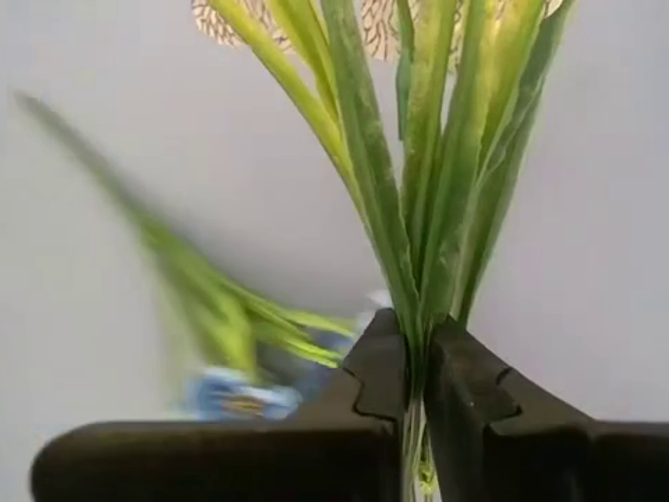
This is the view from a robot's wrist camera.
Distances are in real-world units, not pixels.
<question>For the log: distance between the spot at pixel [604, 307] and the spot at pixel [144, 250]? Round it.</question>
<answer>I get 25cm.</answer>
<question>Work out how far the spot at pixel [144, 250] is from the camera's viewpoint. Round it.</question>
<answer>Its depth is about 27cm.</answer>
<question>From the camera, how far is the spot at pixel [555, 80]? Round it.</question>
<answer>Approximately 20cm.</answer>
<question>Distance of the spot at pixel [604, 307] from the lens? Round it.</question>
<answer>The depth is 20cm.</answer>
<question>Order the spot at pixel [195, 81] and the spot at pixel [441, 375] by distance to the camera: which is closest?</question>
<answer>The spot at pixel [441, 375] is closer to the camera.</answer>
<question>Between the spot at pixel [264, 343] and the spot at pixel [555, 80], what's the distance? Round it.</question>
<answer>19cm or so.</answer>
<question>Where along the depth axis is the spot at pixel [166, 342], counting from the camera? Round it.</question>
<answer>Somewhere near 27cm.</answer>
